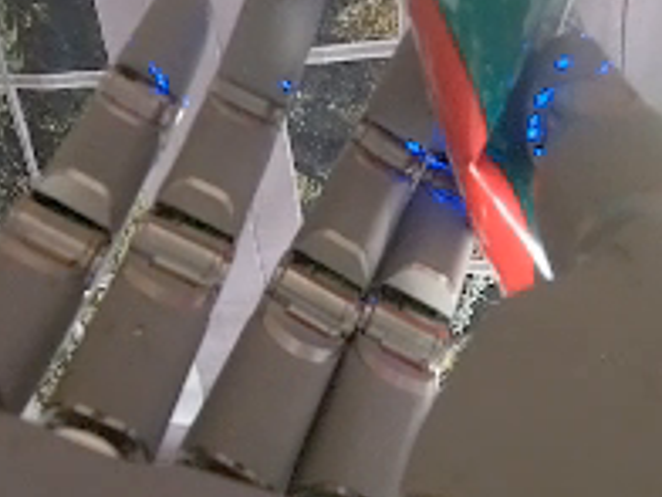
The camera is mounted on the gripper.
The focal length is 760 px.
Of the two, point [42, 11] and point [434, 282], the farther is point [42, 11].
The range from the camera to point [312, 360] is 12 cm.
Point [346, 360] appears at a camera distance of 12 cm.
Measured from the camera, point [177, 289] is 11 cm away.
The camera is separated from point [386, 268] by 13 cm.
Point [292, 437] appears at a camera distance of 11 cm.
